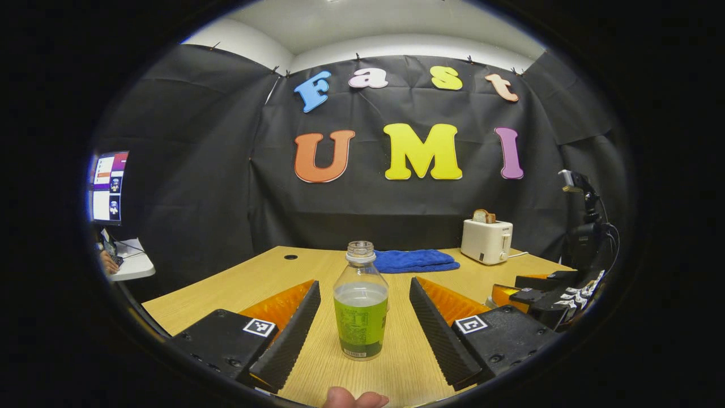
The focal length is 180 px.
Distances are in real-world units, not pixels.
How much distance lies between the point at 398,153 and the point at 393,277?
55.2 cm

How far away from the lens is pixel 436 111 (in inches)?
28.33

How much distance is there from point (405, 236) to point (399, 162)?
34.6 centimetres

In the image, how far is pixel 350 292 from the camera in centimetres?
15.0

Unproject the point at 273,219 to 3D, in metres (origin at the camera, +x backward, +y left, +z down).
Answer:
(-0.796, 0.427, 0.060)

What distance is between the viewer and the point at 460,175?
2.293 ft

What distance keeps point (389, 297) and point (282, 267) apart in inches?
14.01

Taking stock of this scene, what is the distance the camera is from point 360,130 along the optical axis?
30.22 inches

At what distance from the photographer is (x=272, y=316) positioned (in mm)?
86

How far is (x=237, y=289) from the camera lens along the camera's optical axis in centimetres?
32.2

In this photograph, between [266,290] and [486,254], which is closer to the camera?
[266,290]

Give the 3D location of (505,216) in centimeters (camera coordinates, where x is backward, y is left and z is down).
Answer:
(-66.5, -68.1, 4.4)

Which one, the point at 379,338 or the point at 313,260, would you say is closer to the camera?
the point at 379,338

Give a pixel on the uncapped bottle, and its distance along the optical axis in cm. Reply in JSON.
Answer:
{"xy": [361, 303], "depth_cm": 14.5}

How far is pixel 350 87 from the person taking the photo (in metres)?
0.798

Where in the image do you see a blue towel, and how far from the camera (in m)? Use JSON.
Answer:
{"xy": [415, 261], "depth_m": 0.524}

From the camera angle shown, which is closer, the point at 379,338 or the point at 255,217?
the point at 379,338

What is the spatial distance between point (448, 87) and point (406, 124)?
43.7 centimetres

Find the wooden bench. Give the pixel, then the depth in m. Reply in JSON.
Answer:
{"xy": [272, 277], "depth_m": 0.427}

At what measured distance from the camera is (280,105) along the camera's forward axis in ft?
2.844

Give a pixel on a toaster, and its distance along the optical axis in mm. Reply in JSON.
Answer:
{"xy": [486, 241], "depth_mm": 479}
